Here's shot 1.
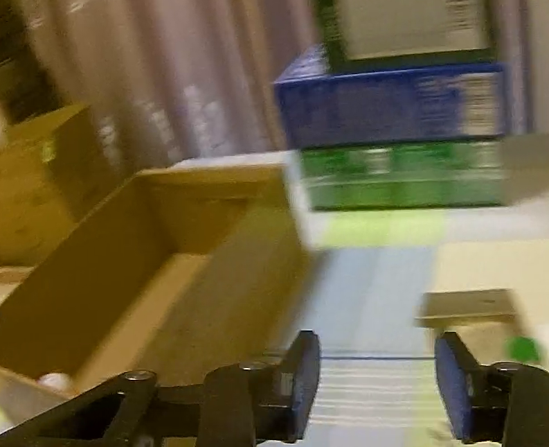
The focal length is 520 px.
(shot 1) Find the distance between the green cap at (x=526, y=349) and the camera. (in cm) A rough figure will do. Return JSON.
{"answer_cm": 38}
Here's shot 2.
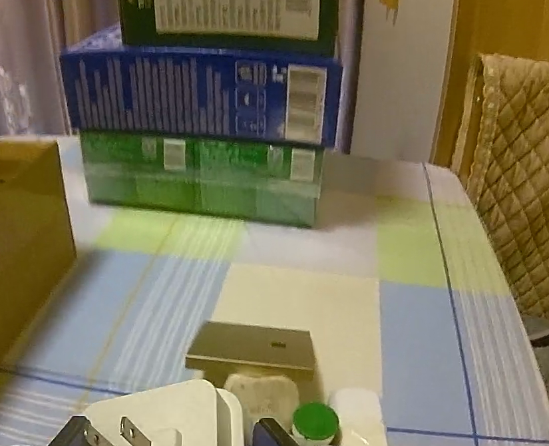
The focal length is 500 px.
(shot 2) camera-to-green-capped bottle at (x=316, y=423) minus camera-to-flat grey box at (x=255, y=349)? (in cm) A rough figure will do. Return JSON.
{"answer_cm": -5}
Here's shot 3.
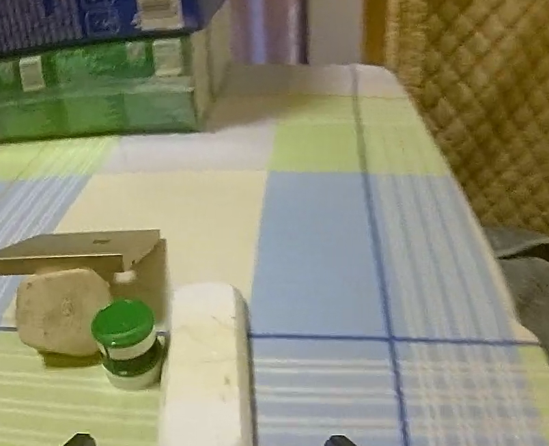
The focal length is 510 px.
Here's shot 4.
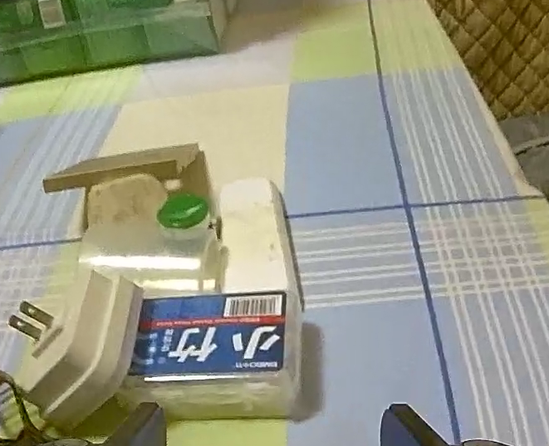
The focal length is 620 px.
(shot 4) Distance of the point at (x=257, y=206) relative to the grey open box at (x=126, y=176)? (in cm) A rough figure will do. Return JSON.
{"answer_cm": 8}
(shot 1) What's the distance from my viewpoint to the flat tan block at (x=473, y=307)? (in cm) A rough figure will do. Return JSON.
{"answer_cm": 43}
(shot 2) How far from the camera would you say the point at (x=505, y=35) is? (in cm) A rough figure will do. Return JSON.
{"answer_cm": 60}
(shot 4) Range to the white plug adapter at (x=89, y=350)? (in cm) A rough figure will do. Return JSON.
{"answer_cm": 25}
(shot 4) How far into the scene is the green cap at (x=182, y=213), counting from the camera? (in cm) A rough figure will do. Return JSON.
{"answer_cm": 35}
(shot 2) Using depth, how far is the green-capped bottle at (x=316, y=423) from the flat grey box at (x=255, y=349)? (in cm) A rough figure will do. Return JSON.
{"answer_cm": 8}
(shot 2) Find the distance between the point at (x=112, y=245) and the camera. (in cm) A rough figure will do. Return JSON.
{"answer_cm": 49}
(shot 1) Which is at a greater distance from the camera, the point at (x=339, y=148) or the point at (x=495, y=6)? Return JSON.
{"answer": "point at (x=339, y=148)"}
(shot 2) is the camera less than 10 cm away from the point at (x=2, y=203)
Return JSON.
{"answer": false}
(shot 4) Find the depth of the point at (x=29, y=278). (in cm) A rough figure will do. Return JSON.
{"answer_cm": 37}
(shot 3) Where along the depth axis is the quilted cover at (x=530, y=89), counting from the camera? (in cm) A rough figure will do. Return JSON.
{"answer_cm": 56}
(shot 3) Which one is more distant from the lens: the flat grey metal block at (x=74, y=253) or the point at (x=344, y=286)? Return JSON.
{"answer": "point at (x=344, y=286)"}
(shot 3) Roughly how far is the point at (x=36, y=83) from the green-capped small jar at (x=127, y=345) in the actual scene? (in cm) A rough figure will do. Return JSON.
{"answer_cm": 32}
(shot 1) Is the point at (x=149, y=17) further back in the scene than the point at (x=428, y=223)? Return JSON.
{"answer": true}
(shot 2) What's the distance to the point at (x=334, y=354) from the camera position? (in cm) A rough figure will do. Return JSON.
{"answer_cm": 39}
